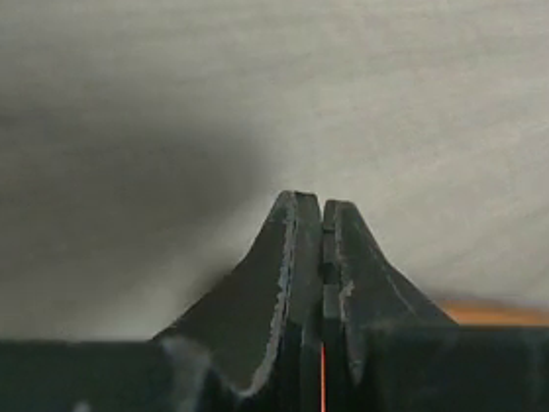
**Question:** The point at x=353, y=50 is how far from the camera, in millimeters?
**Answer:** ~161 millimeters

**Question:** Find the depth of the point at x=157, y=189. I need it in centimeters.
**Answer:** ~13.5 centimeters

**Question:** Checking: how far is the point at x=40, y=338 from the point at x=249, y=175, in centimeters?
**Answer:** ~4.7 centimeters

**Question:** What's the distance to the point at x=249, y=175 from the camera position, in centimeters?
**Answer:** ~15.0 centimeters

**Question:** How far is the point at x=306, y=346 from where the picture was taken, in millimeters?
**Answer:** ~83 millimeters

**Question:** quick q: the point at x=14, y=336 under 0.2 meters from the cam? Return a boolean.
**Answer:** true

